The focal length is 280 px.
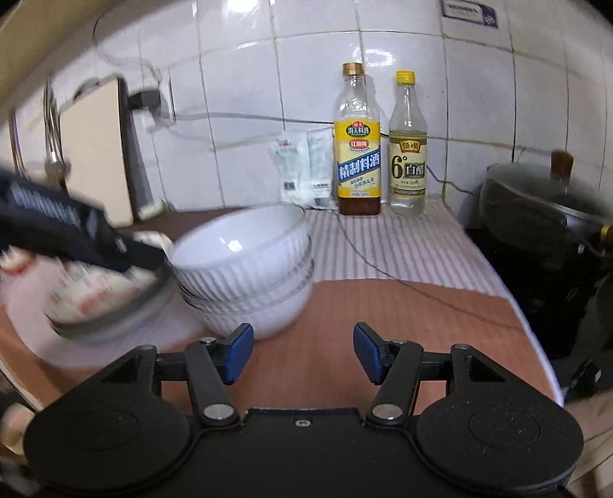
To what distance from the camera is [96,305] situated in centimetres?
27.9

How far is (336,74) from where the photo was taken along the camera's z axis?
1.355ft

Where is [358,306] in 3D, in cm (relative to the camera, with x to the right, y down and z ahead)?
(5.7, 4.0, 27.9)

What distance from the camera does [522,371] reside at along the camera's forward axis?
0.175 meters

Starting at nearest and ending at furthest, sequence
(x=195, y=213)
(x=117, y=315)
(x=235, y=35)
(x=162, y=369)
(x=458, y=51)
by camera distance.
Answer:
(x=162, y=369) → (x=117, y=315) → (x=458, y=51) → (x=235, y=35) → (x=195, y=213)

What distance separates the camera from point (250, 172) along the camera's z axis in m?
0.541

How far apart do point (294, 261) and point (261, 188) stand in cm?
40.0

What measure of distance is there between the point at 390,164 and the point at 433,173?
4.17 inches

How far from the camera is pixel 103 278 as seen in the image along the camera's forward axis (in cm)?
33.3

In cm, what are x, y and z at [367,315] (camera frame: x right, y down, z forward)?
(6.4, 4.7, 26.8)

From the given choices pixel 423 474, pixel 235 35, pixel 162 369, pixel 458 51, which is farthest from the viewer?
pixel 235 35

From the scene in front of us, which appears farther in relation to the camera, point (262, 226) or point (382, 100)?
point (382, 100)

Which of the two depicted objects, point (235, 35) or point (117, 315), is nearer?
point (117, 315)

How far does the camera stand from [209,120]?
49.0 cm

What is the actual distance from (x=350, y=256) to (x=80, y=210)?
0.319 meters

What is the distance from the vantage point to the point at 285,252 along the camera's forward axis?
18.4 cm

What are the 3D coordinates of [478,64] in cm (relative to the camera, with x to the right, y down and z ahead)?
(32.4, -37.2, 34.2)

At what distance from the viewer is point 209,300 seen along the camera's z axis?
189mm

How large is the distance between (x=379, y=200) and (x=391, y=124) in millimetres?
135

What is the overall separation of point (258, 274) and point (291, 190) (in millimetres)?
341

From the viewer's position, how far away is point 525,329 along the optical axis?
0.210 meters

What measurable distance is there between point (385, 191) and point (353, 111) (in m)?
0.172
